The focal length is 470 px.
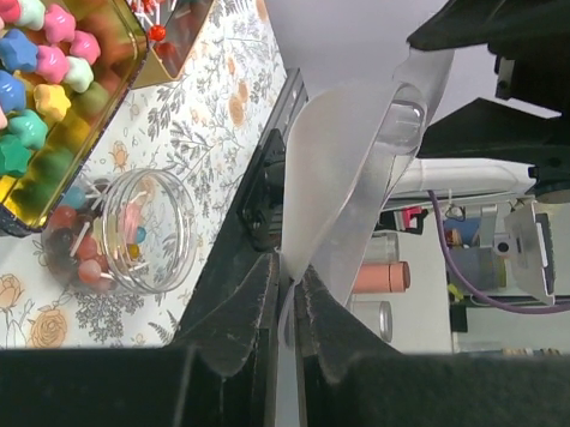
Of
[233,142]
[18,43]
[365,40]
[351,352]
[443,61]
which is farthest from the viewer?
[365,40]

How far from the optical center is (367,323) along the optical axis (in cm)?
96.3

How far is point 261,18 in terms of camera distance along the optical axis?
0.70 m

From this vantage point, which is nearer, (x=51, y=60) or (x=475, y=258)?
(x=51, y=60)

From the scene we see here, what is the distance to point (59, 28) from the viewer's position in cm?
29.5

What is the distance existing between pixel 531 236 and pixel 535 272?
7.0 centimetres

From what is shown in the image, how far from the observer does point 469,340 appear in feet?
9.74

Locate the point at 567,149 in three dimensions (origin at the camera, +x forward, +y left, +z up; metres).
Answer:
(0.248, -0.151, 0.034)

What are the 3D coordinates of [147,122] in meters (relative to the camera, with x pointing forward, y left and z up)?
(0.408, 0.119, 0.078)

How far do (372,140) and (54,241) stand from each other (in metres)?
0.23

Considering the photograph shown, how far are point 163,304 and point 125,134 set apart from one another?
0.480 feet

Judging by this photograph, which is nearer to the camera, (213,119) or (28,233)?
(28,233)

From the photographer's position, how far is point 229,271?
0.53m

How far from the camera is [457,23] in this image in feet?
0.71

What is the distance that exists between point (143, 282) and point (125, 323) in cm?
4.6

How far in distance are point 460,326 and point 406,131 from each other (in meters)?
3.15

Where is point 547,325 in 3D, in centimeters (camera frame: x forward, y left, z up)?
(288.2, -163.0, -69.6)

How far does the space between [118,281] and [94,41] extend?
166 mm

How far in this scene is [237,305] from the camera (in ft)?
0.33

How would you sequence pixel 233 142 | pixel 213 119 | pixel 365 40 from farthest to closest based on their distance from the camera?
pixel 365 40 → pixel 233 142 → pixel 213 119

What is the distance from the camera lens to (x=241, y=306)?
100 millimetres

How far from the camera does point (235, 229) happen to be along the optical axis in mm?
556
